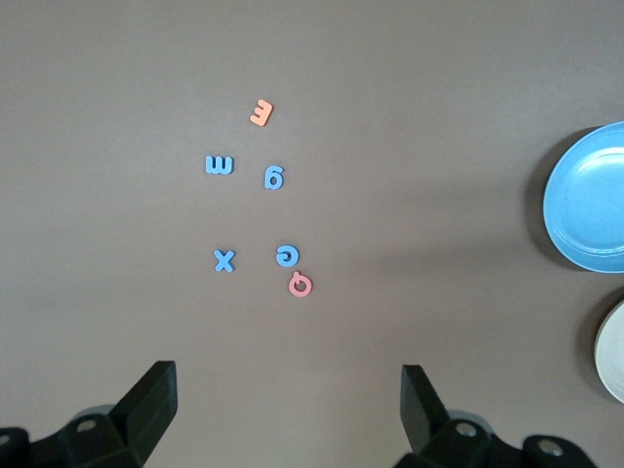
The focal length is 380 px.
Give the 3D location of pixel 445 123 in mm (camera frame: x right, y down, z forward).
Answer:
(178, -148, 511)

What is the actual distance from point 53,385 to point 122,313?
0.178 meters

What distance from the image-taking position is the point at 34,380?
0.613 metres

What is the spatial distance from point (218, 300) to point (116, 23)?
0.404 m

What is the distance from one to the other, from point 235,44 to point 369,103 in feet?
0.639

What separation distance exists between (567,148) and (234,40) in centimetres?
46.1

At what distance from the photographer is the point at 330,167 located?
532 millimetres

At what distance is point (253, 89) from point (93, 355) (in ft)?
1.576

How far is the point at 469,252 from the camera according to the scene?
54.2 cm

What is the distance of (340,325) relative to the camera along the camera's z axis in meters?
0.573

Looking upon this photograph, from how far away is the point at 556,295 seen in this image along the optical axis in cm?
54.8

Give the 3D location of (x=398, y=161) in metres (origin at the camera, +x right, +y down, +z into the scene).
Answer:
(0.119, -0.100, 0.525)

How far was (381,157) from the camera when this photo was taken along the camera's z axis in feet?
1.722

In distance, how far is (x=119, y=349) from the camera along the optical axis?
599 millimetres

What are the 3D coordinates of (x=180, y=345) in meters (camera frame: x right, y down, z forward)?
(-0.200, 0.170, 0.581)

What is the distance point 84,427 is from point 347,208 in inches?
18.17

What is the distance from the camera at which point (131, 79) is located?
20.54 inches

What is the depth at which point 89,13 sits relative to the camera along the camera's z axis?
0.510 metres
